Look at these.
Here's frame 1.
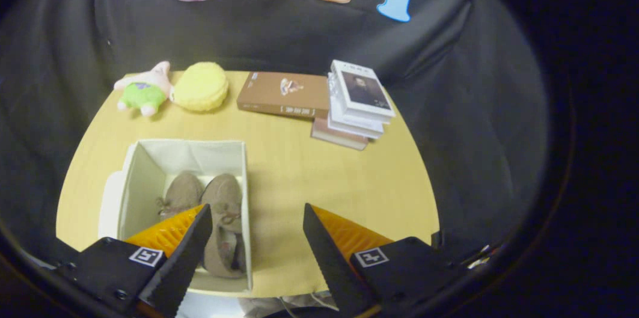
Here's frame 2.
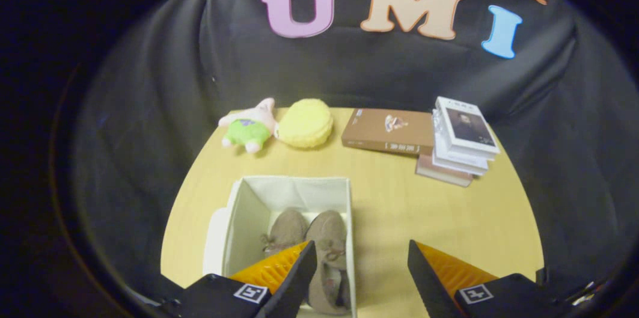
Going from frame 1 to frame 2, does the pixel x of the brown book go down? No
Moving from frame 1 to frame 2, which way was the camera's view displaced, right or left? Left
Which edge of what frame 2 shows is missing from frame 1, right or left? Left
